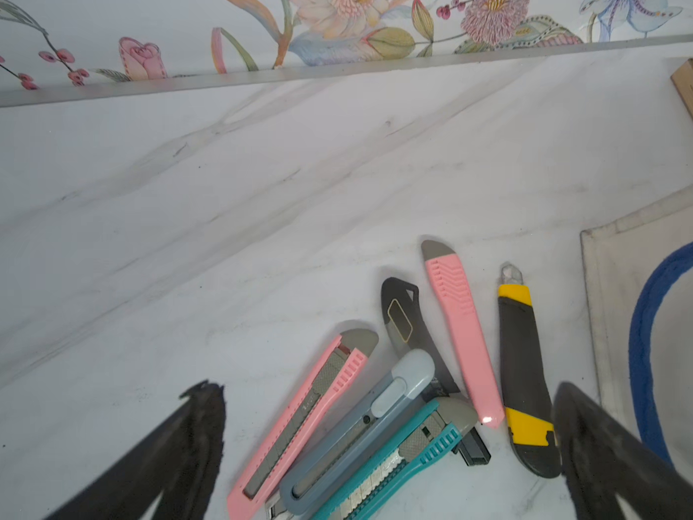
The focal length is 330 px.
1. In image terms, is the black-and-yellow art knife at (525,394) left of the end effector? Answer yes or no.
no
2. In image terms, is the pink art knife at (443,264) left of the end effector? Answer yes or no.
no
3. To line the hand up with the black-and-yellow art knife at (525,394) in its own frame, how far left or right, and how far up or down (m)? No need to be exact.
right by 0.11 meters / down by 0.17 meters
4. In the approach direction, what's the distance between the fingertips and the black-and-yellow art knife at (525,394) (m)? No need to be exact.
0.13 meters
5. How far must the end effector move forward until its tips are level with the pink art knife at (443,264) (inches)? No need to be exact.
8 inches
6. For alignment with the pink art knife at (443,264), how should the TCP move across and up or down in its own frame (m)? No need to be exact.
right by 0.05 meters / down by 0.10 meters
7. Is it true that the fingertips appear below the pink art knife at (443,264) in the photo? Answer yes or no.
yes
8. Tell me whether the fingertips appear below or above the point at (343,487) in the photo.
above
